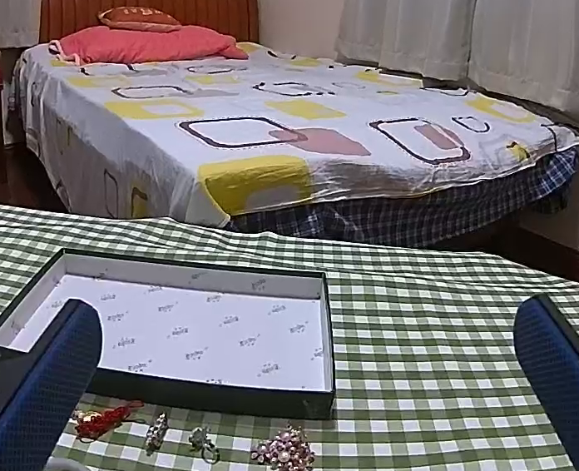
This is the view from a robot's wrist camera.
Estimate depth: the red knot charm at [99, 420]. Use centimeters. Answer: About 39.6 centimeters.
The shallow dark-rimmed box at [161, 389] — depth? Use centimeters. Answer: About 42.5 centimeters.
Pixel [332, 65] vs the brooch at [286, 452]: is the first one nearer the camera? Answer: No.
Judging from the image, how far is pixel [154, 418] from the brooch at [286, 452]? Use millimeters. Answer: About 121 millimeters.
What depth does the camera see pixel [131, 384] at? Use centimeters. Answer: About 42.4 centimeters.
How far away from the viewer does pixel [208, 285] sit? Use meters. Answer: About 0.619 meters.
